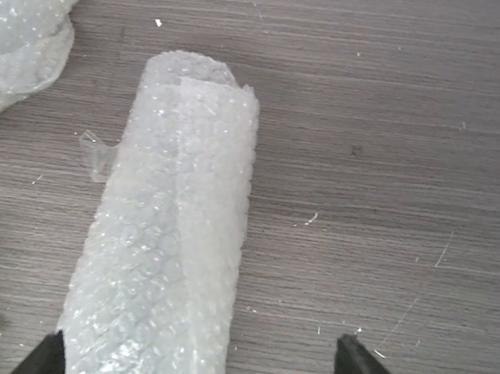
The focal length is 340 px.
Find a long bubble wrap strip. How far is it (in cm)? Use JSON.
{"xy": [145, 317], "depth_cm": 15.0}
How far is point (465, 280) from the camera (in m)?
0.23
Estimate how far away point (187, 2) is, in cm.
29.3
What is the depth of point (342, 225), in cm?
24.1
